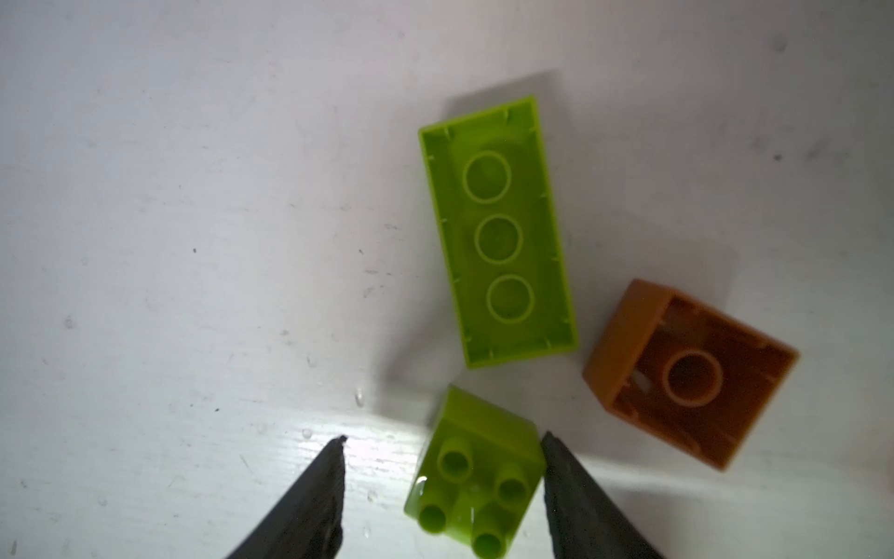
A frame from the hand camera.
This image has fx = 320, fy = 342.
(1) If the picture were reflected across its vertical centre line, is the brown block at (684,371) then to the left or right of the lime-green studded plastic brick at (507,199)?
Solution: left
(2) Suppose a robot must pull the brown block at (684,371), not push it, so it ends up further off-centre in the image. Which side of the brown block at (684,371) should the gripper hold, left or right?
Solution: right
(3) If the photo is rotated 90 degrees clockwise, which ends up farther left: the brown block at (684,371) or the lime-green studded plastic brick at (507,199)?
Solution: the brown block
